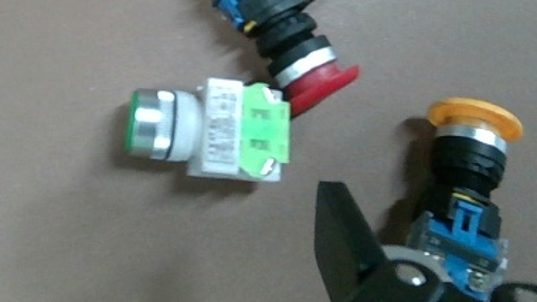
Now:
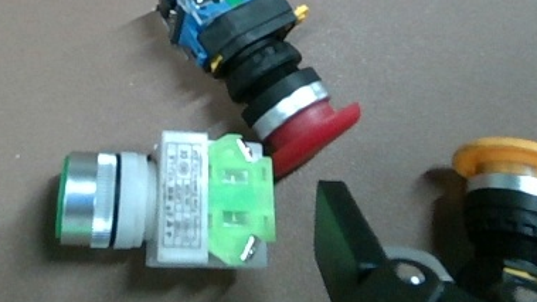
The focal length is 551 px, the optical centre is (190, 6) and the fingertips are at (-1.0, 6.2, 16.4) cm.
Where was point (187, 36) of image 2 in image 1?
[227, 2]
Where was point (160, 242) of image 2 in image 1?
[204, 158]
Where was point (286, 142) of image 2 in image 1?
[301, 91]
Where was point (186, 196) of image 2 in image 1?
[224, 126]
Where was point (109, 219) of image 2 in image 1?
[168, 139]
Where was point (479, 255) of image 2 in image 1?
[437, 183]
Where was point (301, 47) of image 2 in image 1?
[316, 15]
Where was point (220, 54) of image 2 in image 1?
[253, 20]
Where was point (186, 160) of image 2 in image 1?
[225, 101]
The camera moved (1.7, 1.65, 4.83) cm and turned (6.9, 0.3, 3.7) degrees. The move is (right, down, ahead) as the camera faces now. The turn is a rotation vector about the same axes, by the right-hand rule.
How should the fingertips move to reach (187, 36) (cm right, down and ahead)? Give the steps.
In image 1: (227, 2)
Lens distortion: small
Corrected for the turn = (227, 2) rotated by (-6.9, -0.3, -3.7) degrees = (226, 66)
Shift in x = 226 - 187 = 39 px
Pixels from centre = 226 - 190 = 36 px
Depth = (focal length · move right - pixels from centre · move ahead) / shift = (551 · 1.7 - 36 · 4.83) / 39 = (936.7 - 173.88) / 39 = 762.82 / 39 = 19.6 cm
Right of the camera = (x - centre x) · depth / focal length = (187 - 190) · 19.6 / 551 = -0.1 cm
Down from the camera = (y - centre y) · depth / focal length = (36 - 6) · 19.6 / 551 = 1.1 cm
Offset = (right, down, depth) - fingertips = (-0.1, 1.1, 19.6) - (-1.0, 6.2, 16.4) = (0.9, -5.1, 3.2) cm
Between the fingers? no
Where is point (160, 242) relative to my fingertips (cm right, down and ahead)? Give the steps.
In image 1: (204, 158)
Lens distortion: small
Corrected for the turn = (204, 158) rotated by (-6.9, -0.3, -3.7) degrees = (214, 231)
Shift in x = 214 - 160 = 54 px
Pixels from centre = 214 - 190 = 24 px
Depth = (focal length · move right - pixels from centre · move ahead) / shift = (551 · 1.7 - 24 · 4.83) / 54 = (936.7 - 115.92) / 54 = 820.78 / 54 = 15.2 cm
Right of the camera = (x - centre x) · depth / focal length = (160 - 190) · 15.2 / 551 = -0.8 cm
Down from the camera = (y - centre y) · depth / focal length = (242 - 6) · 15.2 / 551 = 6.5 cm
Offset = (right, down, depth) - fingertips = (-0.8, 6.5, 15.2) - (-1.0, 6.2, 16.4) = (0.2, 0.3, -1.2) cm
Between the fingers? yes
